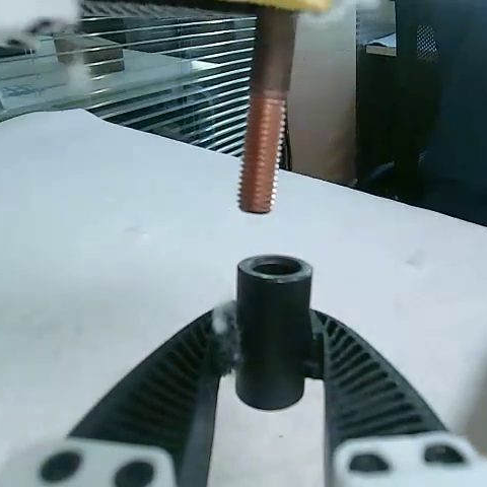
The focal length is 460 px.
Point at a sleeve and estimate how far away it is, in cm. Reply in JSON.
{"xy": [274, 294], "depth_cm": 11.4}
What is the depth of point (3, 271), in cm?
35.4
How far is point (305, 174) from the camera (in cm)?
119.2
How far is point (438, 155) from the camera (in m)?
0.459
